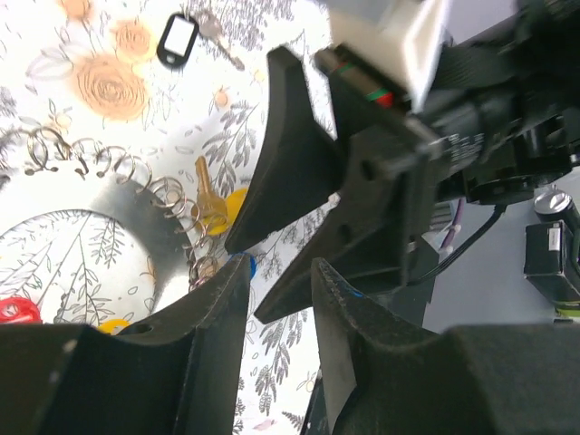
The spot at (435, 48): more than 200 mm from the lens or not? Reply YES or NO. NO
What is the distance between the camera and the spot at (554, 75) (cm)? around 14.7 cm
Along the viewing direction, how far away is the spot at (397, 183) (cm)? around 12.6 cm
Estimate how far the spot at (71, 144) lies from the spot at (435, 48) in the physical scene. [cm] around 19.4 cm
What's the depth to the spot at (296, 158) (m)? around 0.191 m
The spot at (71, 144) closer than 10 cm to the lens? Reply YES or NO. NO
